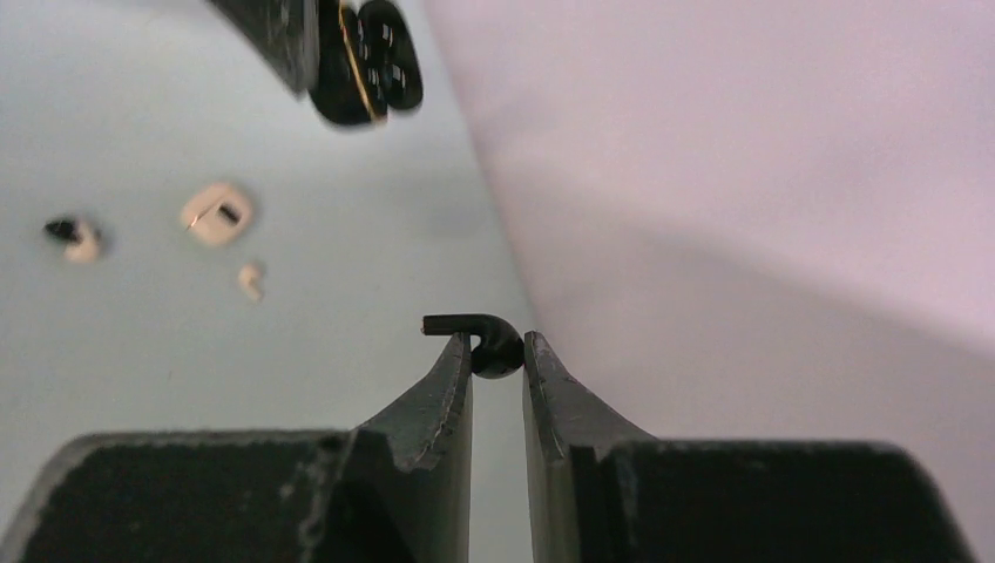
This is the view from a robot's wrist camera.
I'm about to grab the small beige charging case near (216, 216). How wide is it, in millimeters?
Close to 52 millimeters.
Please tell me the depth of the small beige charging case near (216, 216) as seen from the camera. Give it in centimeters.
41.6 centimeters from the camera.
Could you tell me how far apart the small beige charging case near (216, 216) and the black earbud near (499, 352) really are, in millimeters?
The distance is about 370 millimeters.
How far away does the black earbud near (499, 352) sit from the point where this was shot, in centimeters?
About 14.1 centimeters from the camera.
